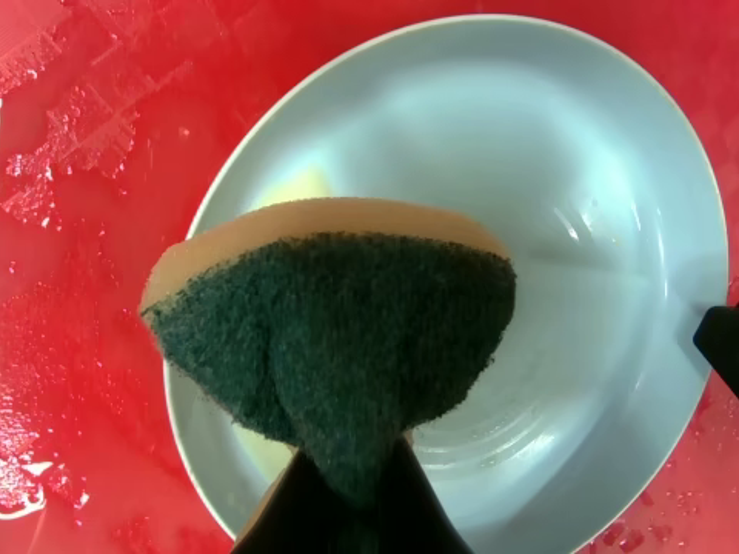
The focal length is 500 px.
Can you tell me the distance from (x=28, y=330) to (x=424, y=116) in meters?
0.126

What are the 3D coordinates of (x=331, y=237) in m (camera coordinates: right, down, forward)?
(-0.005, -0.006, 0.072)

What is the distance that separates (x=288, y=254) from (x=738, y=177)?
198 mm

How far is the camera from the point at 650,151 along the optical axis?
0.160 meters

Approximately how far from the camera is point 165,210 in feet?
0.448

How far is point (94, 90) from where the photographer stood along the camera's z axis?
12.5 cm

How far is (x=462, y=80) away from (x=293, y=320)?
10.3 cm

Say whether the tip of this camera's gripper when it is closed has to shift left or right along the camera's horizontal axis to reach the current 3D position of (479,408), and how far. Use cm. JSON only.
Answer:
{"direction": "right", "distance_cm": 4.2}

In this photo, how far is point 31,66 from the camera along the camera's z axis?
12.0cm

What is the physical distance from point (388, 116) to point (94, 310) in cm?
9.9

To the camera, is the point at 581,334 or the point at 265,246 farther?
the point at 581,334

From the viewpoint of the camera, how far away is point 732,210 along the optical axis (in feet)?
0.641

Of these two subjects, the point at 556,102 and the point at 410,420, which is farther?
the point at 556,102

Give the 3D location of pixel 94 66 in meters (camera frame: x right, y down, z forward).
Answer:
(-0.070, -0.053, 0.124)

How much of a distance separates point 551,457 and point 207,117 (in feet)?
0.556

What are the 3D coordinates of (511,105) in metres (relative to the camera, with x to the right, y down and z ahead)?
(0.043, -0.052, 0.152)

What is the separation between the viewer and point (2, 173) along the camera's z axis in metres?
0.123

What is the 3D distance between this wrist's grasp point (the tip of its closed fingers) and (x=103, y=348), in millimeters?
86

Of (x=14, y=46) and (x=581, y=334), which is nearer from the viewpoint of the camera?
(x=14, y=46)

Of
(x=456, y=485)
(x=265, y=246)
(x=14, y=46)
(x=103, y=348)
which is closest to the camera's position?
(x=265, y=246)

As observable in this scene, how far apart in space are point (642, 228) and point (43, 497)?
8.32 inches

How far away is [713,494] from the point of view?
0.233 meters

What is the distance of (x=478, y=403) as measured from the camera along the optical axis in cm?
17.8

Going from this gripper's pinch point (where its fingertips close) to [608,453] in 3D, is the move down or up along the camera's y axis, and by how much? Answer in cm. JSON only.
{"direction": "down", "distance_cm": 3.3}

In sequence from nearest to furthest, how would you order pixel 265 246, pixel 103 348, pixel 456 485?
pixel 265 246 < pixel 103 348 < pixel 456 485

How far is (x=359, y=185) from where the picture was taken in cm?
14.8

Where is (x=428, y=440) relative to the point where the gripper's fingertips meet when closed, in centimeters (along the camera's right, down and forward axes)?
(2.4, 2.3, 8.0)
